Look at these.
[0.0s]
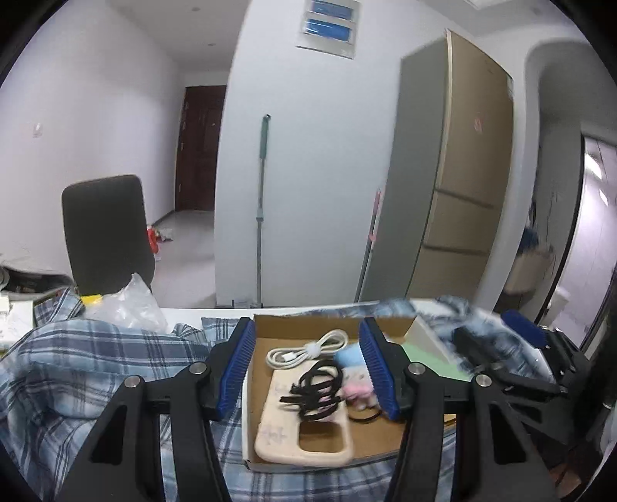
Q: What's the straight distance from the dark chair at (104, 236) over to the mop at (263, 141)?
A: ~862 mm
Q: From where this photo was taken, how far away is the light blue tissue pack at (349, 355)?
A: ~259 mm
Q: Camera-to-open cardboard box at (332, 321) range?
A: ~301 mm
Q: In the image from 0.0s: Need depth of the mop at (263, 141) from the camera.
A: ~1084 mm
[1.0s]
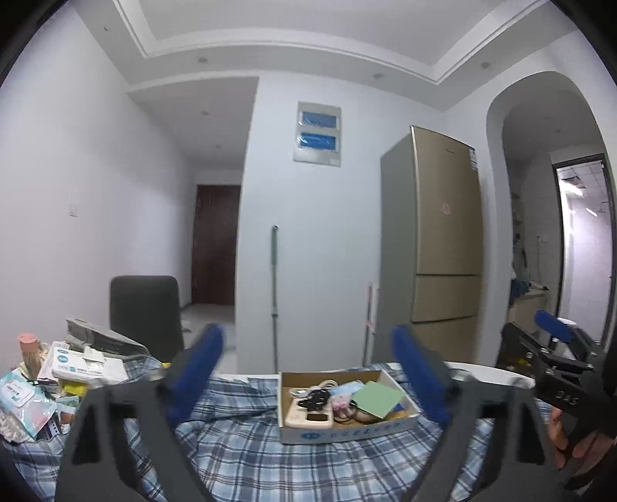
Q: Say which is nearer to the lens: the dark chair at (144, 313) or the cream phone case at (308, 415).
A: The cream phone case
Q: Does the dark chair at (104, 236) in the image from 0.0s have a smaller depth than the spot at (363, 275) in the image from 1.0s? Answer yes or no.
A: Yes
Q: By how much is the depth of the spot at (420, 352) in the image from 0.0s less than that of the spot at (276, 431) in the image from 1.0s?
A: 89 mm
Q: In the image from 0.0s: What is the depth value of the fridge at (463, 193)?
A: ~857 mm
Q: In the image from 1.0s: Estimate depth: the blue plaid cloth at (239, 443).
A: ~278 mm
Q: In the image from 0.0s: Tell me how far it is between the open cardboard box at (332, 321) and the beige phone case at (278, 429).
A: ~170 mm
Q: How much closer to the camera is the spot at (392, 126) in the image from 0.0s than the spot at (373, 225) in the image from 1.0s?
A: 418 mm
